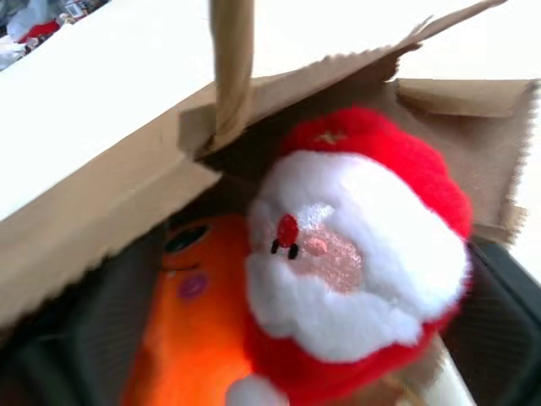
For this image, determine the depth of the surface at column 296, row 205. Roughly is fine.
8 cm.
From where this photo was taken, how far away is the red-and-white round plush at pixel column 359, row 253? Roughly is fine.
7 cm.
Find the depth of the surface at column 117, row 364. Roughly is fine.
7 cm.
Less than 4 cm from the camera: is that where the surface at column 516, row 278 is?
No.
the depth at the surface at column 494, row 247? Roughly is fine.
7 cm.
Tell me the distance between the camera and the surface at column 337, row 291. Roughly is fine.
7 cm.
Find the depth of the surface at column 101, row 299. Roughly is fine.
6 cm.
